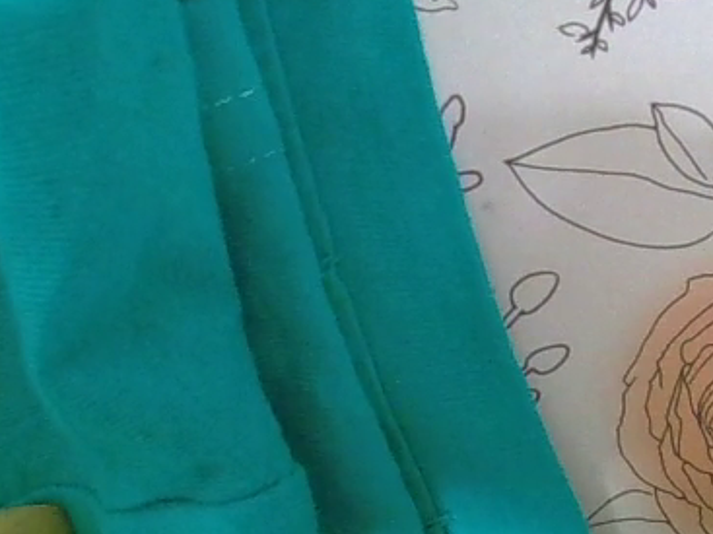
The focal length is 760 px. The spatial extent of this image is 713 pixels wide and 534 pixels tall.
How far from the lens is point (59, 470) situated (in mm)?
91

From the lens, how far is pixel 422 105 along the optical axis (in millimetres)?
84

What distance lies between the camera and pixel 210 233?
8.1cm

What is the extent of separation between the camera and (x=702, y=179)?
0.278 ft

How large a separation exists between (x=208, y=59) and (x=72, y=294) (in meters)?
0.028

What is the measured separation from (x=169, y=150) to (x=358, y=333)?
0.029 meters

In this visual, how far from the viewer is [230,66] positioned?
8.1cm

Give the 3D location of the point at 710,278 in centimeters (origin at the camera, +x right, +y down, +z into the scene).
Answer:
(4.1, 0.1, 8.7)

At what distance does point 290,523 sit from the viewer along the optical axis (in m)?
0.085

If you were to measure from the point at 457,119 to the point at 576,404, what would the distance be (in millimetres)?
37

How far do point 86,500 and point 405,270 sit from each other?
4.6 centimetres

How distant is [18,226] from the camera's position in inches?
2.97

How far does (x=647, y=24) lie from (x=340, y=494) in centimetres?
6.4

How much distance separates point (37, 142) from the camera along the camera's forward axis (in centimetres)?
7.3

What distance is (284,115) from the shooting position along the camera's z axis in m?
0.083

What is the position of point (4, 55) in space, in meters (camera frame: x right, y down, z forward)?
(-0.033, -0.020, 0.071)

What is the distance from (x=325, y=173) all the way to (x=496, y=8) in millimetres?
26

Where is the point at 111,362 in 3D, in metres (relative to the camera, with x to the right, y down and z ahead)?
(-0.025, 0.010, 0.079)
